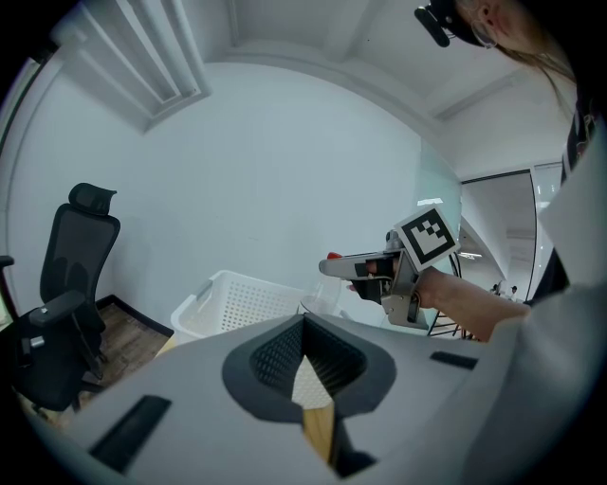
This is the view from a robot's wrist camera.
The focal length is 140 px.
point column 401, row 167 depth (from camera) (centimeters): 105.5
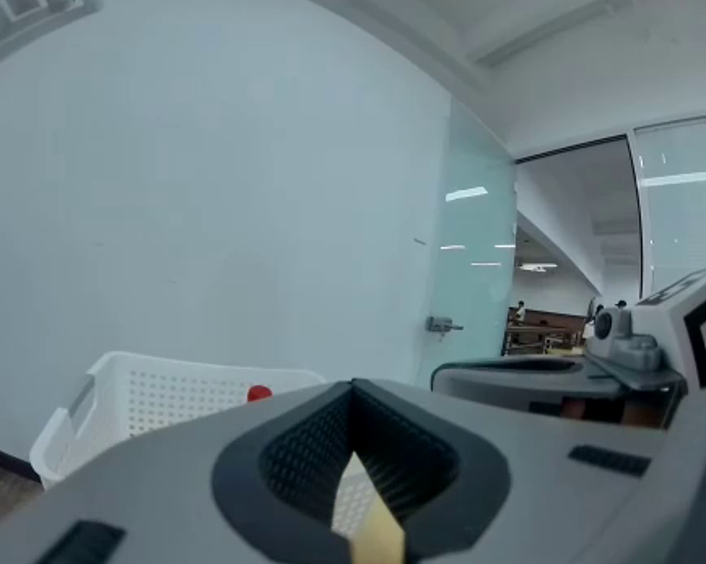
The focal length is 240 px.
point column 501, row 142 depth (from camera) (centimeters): 159.3
